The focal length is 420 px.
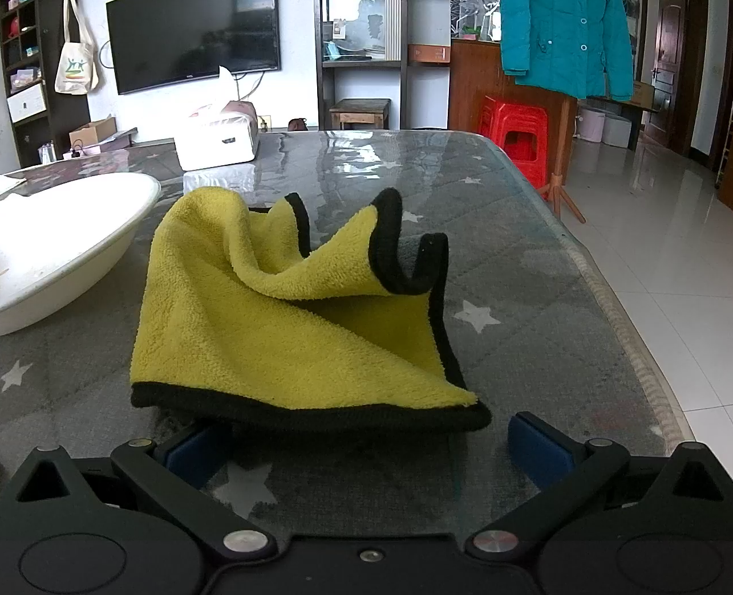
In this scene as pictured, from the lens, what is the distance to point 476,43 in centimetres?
196.0

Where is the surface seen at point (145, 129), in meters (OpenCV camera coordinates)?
(-1.438, -1.102, 2.351)

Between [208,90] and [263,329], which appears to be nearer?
[263,329]

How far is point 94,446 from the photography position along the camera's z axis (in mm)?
149

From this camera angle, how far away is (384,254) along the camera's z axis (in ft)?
0.45

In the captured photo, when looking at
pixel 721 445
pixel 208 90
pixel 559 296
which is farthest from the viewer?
pixel 208 90

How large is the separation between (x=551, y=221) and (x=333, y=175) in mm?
214

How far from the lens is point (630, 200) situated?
7.950 feet

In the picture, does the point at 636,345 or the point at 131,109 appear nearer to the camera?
the point at 636,345

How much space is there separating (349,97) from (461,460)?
7.352 ft

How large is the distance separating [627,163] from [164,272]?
4022mm

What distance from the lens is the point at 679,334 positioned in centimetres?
129.6

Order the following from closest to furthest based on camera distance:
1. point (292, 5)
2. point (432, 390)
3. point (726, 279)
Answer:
point (432, 390) < point (726, 279) < point (292, 5)

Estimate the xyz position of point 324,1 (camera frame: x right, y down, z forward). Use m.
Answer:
(-0.202, -1.401, 1.651)

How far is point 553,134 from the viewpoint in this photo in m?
1.95

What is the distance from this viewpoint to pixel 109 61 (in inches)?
80.57

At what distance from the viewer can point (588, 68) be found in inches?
53.36

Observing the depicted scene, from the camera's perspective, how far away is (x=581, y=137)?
3.54 meters

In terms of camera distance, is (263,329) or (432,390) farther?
(263,329)

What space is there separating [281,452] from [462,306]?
0.13 metres

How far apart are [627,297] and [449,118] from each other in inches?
53.22

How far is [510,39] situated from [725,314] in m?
1.48

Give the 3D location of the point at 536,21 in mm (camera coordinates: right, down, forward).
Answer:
(623, -1030, 1246)
